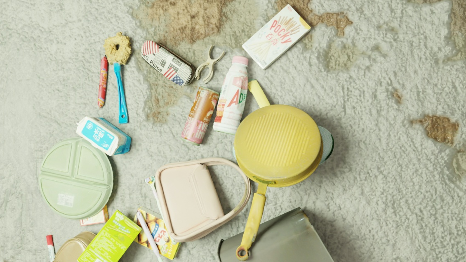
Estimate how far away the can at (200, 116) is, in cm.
98.2
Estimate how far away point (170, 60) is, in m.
0.963
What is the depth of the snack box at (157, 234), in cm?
101.0
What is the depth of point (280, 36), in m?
0.948
